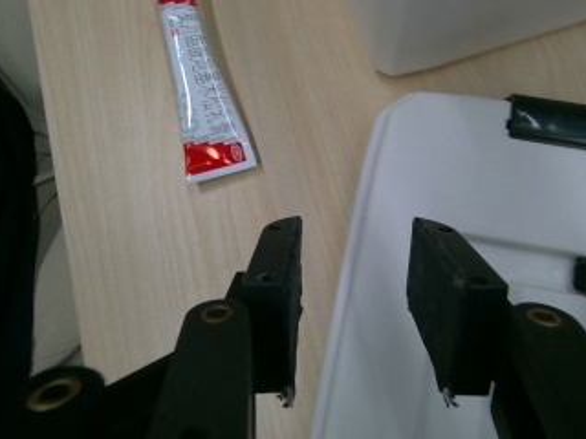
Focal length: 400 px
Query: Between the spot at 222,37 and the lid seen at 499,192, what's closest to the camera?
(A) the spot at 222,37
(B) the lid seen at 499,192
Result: (B)
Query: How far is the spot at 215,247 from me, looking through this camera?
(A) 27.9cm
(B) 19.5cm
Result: (B)
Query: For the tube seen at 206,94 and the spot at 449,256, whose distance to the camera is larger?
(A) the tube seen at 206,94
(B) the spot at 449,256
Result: (A)
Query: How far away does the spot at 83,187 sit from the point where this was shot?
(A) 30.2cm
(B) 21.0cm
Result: (B)
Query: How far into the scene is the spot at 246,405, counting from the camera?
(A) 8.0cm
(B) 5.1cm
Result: (B)
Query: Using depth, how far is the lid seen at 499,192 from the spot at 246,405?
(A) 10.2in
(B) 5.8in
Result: (B)
